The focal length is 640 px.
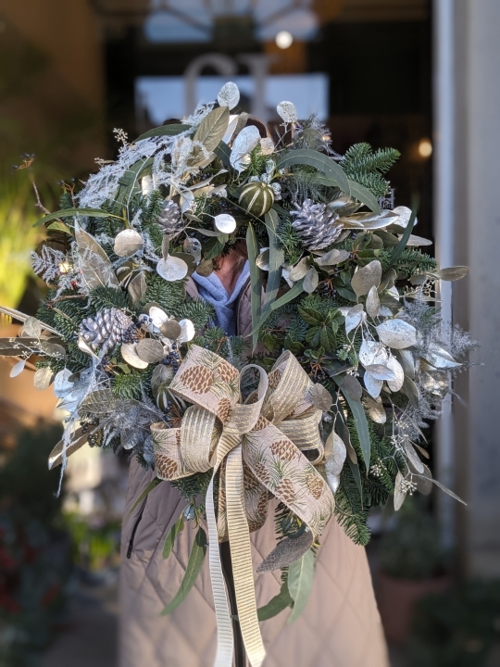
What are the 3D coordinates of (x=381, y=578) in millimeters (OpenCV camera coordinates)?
(419, 778, 2018)

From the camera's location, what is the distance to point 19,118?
230 cm

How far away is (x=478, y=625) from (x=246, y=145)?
5.11 feet

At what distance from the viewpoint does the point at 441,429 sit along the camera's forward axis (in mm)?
2086

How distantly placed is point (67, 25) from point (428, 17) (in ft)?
4.69

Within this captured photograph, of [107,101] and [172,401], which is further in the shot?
[107,101]

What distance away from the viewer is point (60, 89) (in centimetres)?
253

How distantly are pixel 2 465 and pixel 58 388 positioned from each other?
1.38 meters

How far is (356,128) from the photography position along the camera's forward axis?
213 centimetres

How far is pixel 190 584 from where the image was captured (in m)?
0.82

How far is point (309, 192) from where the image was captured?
0.85 metres

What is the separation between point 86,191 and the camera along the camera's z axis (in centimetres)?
85

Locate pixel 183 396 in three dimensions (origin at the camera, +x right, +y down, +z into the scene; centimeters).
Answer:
(-8, 7, 75)

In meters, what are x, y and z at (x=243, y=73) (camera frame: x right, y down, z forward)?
(-0.03, -1.14, 2.79)

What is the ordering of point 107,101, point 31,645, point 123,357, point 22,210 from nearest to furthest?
point 123,357 < point 31,645 < point 22,210 < point 107,101

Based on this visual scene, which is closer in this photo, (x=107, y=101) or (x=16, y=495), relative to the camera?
(x=16, y=495)

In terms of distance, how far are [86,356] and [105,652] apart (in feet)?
4.70

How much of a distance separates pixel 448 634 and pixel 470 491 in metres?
0.40

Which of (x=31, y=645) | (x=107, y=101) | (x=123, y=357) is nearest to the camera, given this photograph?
(x=123, y=357)

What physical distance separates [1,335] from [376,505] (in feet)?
2.53

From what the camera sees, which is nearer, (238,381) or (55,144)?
(238,381)

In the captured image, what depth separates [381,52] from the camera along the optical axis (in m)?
2.61

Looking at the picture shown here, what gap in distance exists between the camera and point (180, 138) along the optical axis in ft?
2.67
